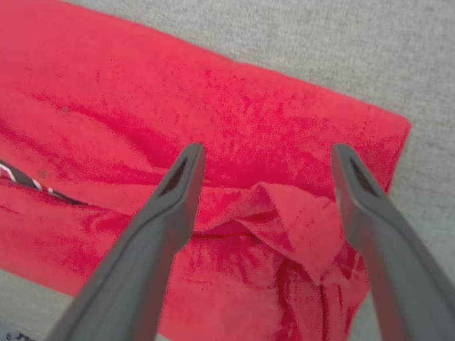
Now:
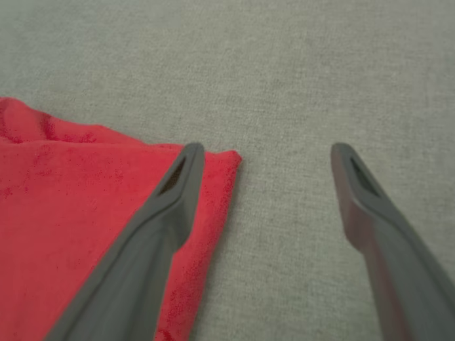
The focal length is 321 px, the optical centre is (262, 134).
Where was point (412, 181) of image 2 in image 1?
[302, 50]
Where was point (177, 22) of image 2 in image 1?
out of view
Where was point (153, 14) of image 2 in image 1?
out of view
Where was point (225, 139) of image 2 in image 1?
out of view
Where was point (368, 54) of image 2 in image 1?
out of view
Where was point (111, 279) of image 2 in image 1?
on the gripper
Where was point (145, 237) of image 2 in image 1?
on the gripper
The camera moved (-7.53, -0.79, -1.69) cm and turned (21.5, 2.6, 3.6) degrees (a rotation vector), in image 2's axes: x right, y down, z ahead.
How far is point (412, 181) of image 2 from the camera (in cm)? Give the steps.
In image 1: (302, 50)
Lens distortion: small
Without the rotation = (302, 50) rotated by (-21.5, -2.6, -3.6) degrees = (285, 171)
Disparity in x = 285 - 412 = -127 px
Pixels from centre = 285 - 262 = 23 px
Depth = (focal length * move right - pixels from centre * move ahead) / disparity = (321 * (-7.53) - 23 * (-1.69)) / (-127) = (-2417.13 - (-38.87)) / (-127) = -2378.26 / (-127) = 18.7 cm
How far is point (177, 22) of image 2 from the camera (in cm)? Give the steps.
In image 1: out of view, so can't triangulate
Depth: about 30.4 cm
